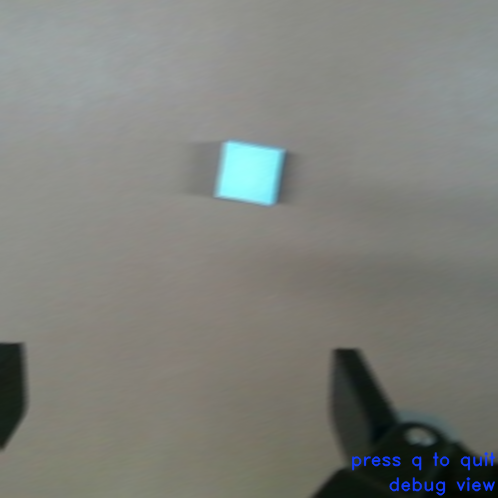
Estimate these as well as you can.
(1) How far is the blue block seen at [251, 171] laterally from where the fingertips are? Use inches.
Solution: right: 2.0 inches
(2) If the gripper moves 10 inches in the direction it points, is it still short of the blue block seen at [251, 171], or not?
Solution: yes
